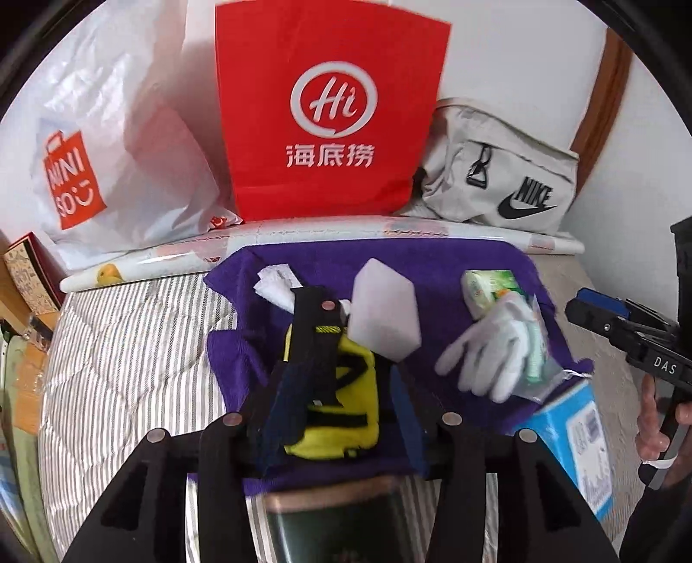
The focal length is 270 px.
the purple towel at (454, 269) camera range (cm) = 29.0
range to the black strap at (314, 342) (cm) = 19.7
the gloves at (489, 355) camera distance (cm) = 20.4
more distant: the surface at (501, 156) or the red paper bag at (329, 108) = surface at (501, 156)
the packet at (489, 286) minus the yellow-and-black pouch at (342, 416) depth (cm) = 9.2
greater camera distance (the surface at (422, 455), the surface at (374, 299)) = surface at (374, 299)
the white sponge block at (385, 316) camera depth (cm) = 20.0
